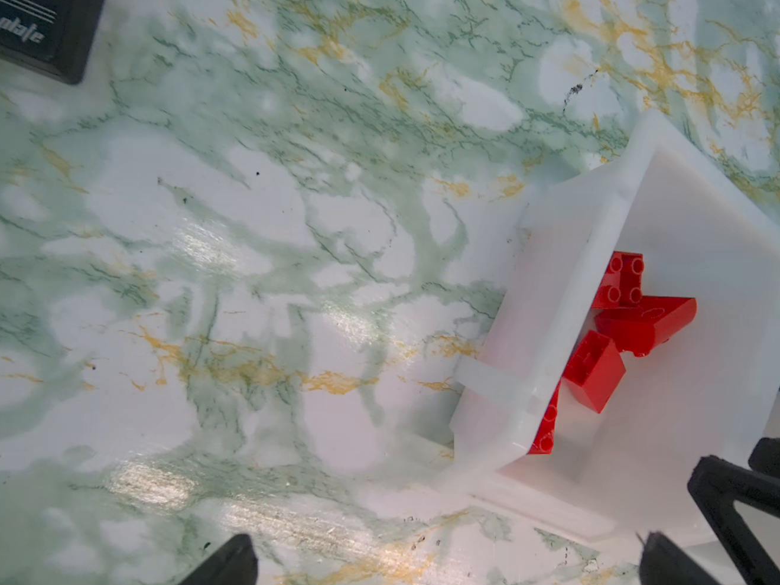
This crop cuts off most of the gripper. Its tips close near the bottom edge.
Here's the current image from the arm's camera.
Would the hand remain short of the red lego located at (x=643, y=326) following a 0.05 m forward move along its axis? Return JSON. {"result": true}
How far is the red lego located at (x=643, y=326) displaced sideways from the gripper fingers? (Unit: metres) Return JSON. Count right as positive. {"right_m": 0.111}
